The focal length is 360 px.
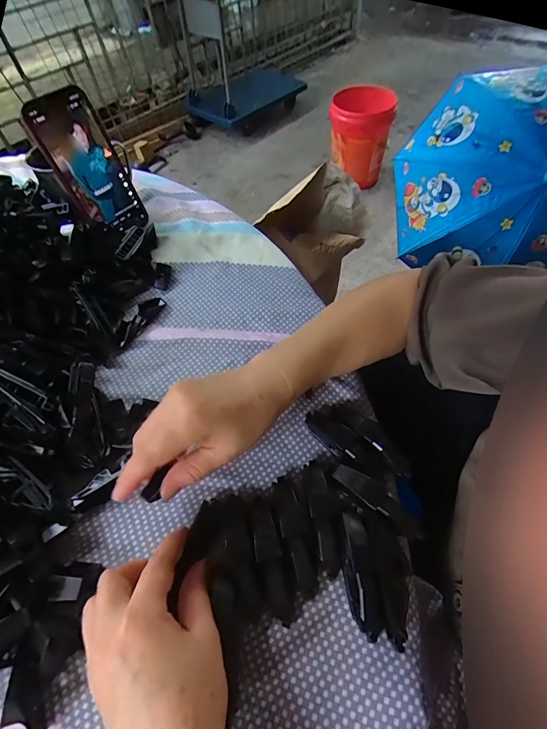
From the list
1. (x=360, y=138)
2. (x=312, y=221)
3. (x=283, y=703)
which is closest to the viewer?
(x=283, y=703)

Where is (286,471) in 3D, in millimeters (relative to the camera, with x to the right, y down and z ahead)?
(11, 89, 297)

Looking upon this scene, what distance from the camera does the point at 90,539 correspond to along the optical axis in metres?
0.275

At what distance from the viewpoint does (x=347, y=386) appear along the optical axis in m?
0.335

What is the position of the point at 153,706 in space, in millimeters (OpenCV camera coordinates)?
(-57, 162, 170)

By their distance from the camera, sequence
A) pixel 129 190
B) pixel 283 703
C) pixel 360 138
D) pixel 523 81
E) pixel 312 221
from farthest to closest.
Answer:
pixel 360 138, pixel 523 81, pixel 312 221, pixel 129 190, pixel 283 703

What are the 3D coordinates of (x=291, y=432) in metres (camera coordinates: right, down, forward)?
(0.016, 0.060, 0.317)

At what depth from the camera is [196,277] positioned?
436 mm

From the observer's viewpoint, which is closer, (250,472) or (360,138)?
(250,472)

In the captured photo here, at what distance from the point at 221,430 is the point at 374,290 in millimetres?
201

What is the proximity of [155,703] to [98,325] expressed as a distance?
0.319m

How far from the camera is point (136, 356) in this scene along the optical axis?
37.3 cm

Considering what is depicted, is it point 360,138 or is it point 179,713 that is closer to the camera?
point 179,713

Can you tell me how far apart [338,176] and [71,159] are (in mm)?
603

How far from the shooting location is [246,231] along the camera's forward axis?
0.476 meters

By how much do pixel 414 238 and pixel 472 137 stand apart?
0.351 m

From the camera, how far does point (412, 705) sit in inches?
8.25

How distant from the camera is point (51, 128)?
1.304 ft

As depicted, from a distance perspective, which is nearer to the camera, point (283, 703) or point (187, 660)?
point (187, 660)

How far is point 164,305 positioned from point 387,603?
0.344 m

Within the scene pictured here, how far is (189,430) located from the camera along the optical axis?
23.5cm

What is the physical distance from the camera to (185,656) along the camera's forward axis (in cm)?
18.6

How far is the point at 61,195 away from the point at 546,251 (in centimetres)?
141.8
